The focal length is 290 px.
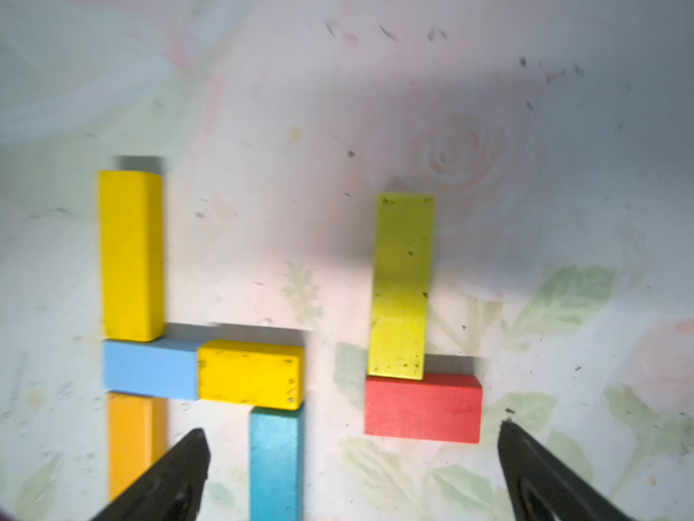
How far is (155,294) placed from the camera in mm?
172

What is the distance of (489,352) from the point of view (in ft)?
0.53

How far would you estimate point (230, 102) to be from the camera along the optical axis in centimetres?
16.7

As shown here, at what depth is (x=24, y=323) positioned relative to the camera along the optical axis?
0.19 meters

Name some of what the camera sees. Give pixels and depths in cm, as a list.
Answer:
- yellow-green block (401, 288): 15.0 cm
- red block (422, 407): 15.3 cm

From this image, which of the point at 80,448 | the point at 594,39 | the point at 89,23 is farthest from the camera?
the point at 80,448

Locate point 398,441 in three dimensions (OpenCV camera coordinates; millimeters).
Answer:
(30, 99, 171)

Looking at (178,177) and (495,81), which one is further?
(178,177)

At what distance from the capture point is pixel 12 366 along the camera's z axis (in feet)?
0.65

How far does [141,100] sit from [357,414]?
21.4 centimetres

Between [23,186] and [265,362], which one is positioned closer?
[265,362]

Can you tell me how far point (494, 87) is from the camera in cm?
15.2

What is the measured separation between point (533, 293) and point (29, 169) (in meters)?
0.31

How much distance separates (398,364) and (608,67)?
0.17m

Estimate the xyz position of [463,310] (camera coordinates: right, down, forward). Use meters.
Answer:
(0.064, 0.026, 0.161)

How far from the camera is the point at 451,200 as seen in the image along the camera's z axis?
0.519 ft

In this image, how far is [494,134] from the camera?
0.15 meters

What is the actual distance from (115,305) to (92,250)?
0.04 m
